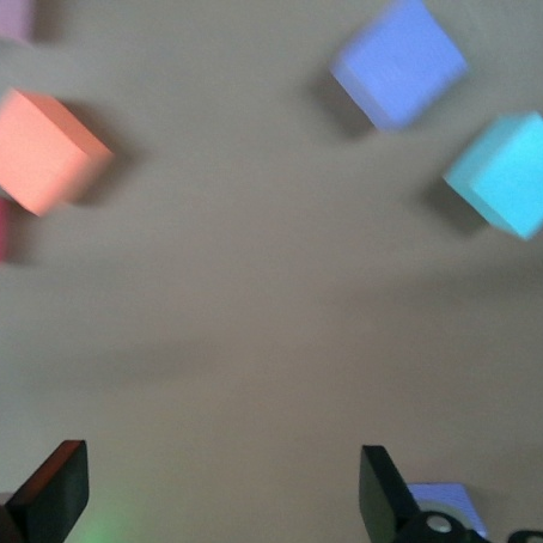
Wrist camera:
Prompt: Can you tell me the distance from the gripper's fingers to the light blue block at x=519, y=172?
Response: About 289 mm.

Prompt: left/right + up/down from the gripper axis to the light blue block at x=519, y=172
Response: Right 195 mm, up 131 mm.

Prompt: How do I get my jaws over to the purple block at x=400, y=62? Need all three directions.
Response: Right 105 mm, up 199 mm, forward 154 mm.

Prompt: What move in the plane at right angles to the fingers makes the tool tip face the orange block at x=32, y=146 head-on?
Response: Left 147 mm, up 151 mm.

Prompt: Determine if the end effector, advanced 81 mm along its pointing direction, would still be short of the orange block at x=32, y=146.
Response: Yes.

